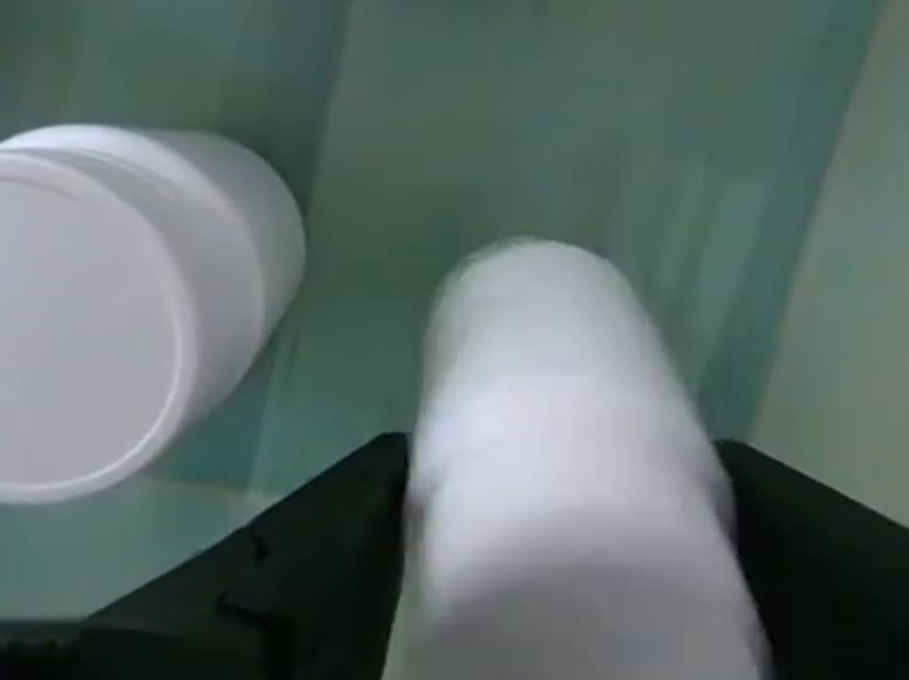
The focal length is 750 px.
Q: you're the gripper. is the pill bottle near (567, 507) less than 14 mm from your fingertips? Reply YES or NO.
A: NO
